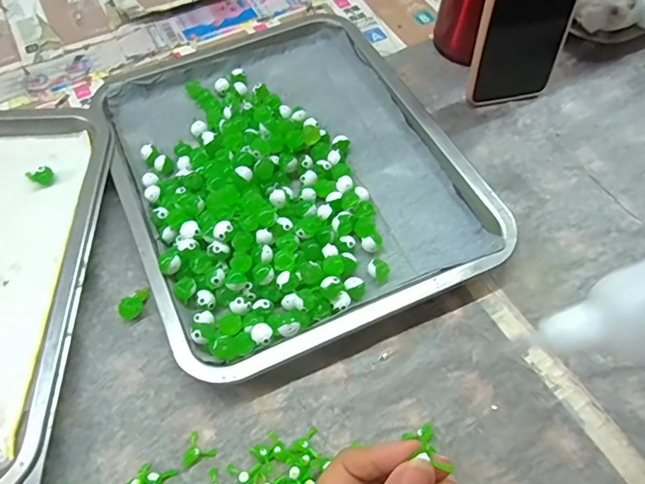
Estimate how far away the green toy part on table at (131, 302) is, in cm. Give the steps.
Opposite edges: (117, 311), (149, 293)
Actual span ≈ 2.7 cm
Span in the image = √((149 − 117)² + (311 − 293)²) = 37 px
Focal length ≈ 480 px
Distance = focal length × actual span / span in the image = 480 × 2.7 / 37 = 35.0 cm
